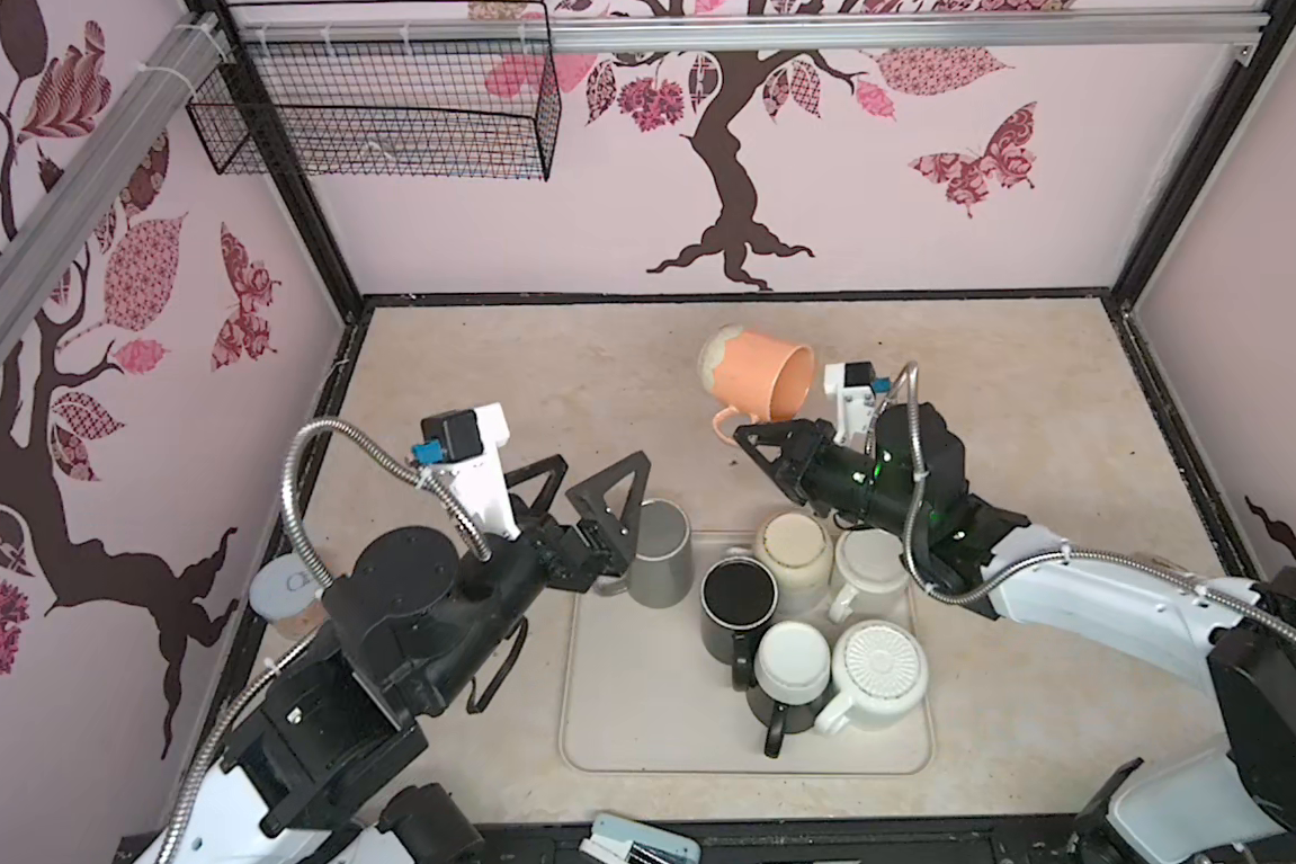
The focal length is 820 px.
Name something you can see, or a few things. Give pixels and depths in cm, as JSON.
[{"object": "black wire basket", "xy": [351, 92], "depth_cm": 97.4}, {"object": "white ribbed mug", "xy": [881, 666], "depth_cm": 79.8}, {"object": "cream mug", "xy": [798, 544], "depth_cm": 87.5}, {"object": "black and white mug", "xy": [793, 666], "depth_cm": 78.7}]
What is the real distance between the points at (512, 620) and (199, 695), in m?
0.595
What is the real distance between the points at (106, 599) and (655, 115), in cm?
80.1
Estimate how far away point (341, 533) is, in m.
0.981
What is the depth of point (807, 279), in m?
1.254
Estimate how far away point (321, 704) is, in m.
0.465
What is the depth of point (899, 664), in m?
0.797
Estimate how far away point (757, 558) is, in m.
0.867
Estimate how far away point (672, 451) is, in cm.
106.9
